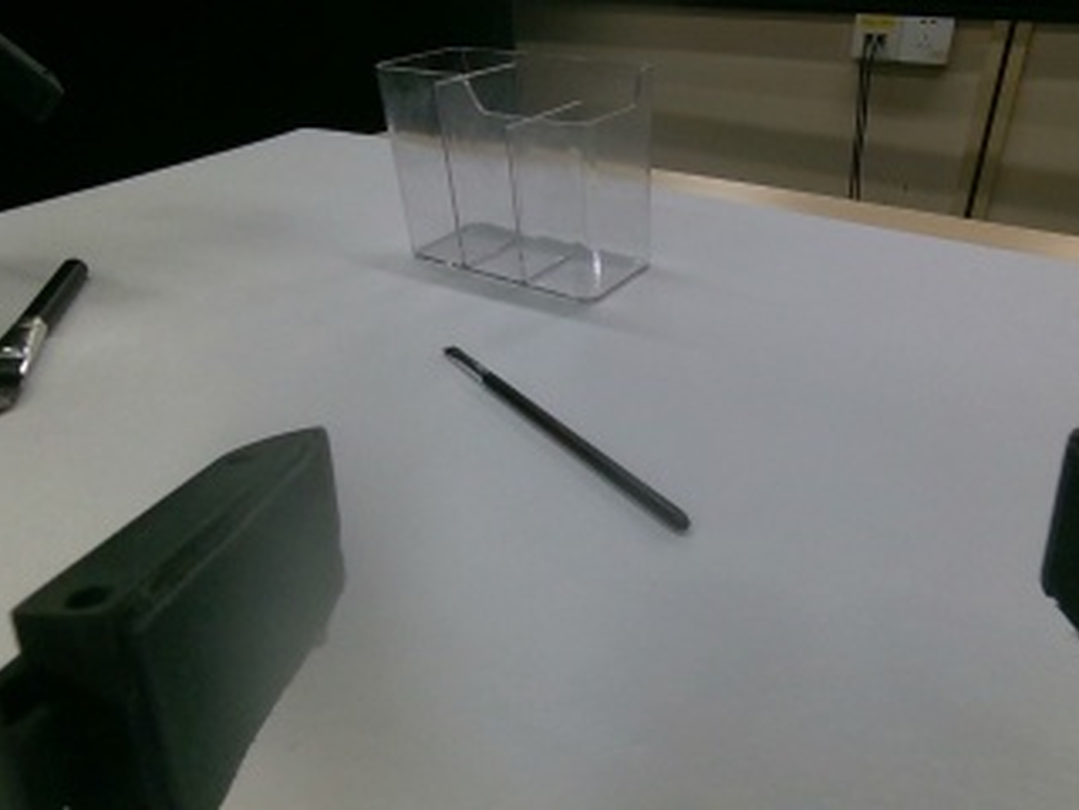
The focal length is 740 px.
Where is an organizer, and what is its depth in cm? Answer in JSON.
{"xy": [520, 126], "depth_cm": 32.2}
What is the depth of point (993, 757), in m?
0.163
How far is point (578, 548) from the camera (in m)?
0.222
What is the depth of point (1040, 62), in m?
1.249
